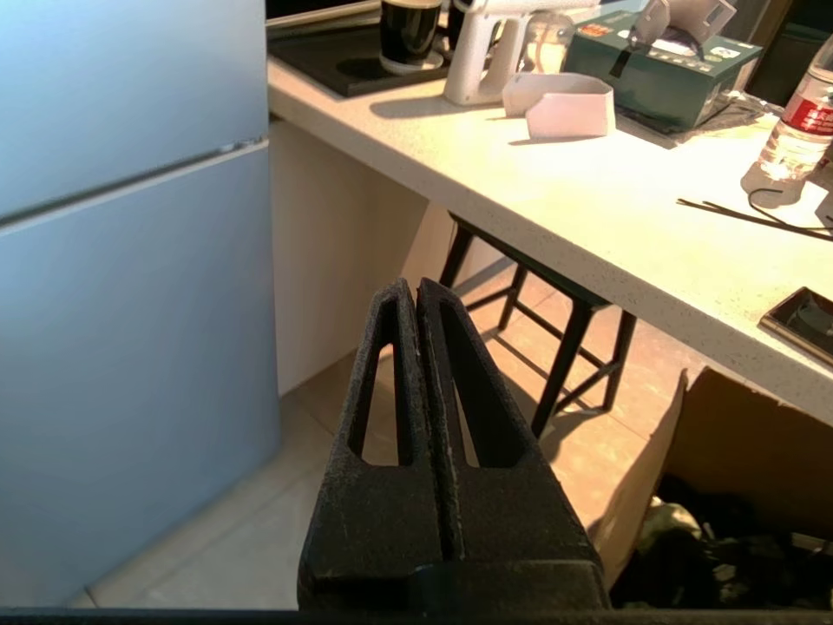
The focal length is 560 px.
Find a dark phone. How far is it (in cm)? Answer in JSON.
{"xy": [806, 319], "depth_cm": 51.2}
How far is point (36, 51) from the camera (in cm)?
55.2
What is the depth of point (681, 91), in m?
0.813
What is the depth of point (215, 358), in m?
0.979
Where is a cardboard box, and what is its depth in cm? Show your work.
Location: (667, 79)
Opposite edges: (569, 48), (725, 90)
Span in the image = sqrt((725 - 569)**2 + (90 - 48)**2) = 162 px
Actual span ~ 23.2 cm
Depth = focal length * actual span / span in the image = 560 * 23.2 / 162 = 80.2 cm
